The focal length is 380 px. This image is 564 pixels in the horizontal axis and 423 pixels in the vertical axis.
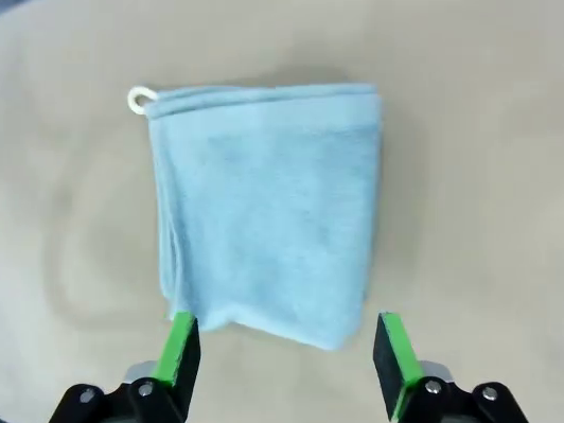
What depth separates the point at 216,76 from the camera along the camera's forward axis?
0.269 meters

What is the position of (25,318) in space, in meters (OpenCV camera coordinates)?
(-0.308, 0.126, 0.377)

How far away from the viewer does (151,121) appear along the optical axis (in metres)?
0.276

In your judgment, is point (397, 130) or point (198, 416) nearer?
point (397, 130)

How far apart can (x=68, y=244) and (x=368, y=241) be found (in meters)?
0.276

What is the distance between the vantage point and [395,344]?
113 mm

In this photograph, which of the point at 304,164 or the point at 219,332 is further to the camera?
the point at 219,332

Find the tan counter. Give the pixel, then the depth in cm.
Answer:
(488, 121), 24.1 cm

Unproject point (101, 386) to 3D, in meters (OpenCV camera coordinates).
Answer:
(-0.210, 0.201, 0.379)

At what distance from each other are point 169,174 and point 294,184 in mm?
98

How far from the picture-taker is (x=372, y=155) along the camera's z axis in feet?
0.799

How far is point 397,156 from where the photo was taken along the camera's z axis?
0.260 meters

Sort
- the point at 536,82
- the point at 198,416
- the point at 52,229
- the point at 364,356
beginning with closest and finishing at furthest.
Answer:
the point at 536,82 < the point at 364,356 < the point at 52,229 < the point at 198,416

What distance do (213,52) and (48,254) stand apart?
26.0 cm

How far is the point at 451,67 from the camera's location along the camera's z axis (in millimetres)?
238

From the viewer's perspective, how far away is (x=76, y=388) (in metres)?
0.090

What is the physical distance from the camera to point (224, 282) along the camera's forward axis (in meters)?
0.297

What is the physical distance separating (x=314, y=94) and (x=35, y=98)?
0.261 meters

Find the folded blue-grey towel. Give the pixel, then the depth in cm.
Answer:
(266, 206), 27.9 cm
